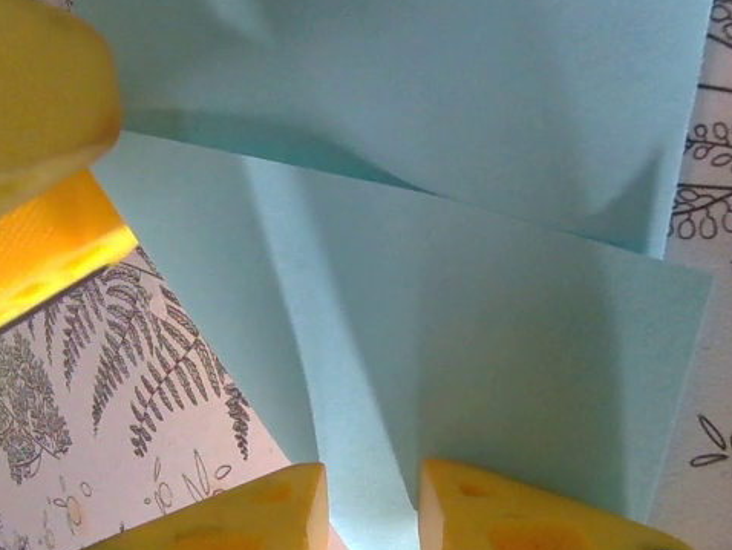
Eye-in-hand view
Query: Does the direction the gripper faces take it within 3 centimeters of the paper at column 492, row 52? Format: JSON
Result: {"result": false}
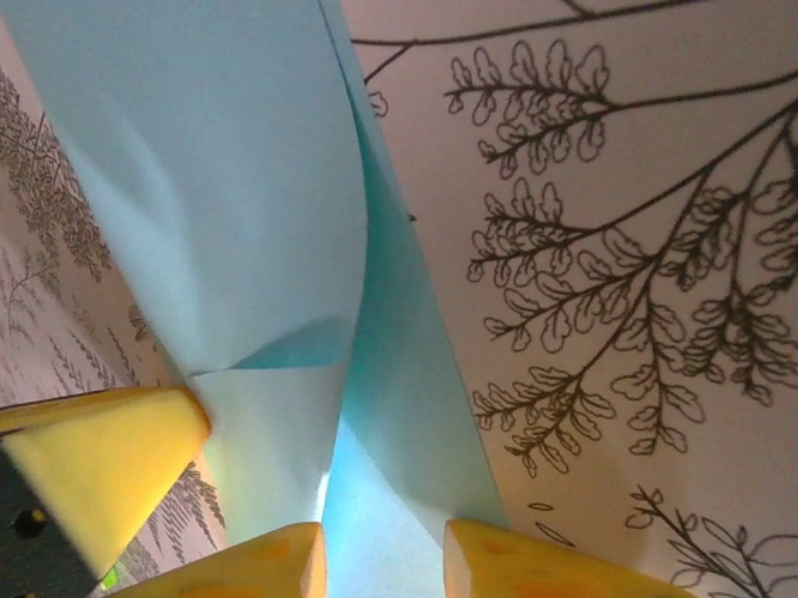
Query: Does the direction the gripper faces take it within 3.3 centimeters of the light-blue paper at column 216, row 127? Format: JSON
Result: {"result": false}
